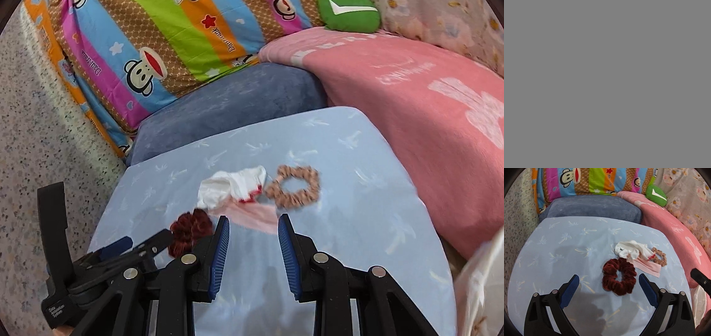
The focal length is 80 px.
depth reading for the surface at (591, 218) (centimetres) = 30.9
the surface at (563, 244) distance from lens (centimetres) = 20.4
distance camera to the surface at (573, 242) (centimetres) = 21.5
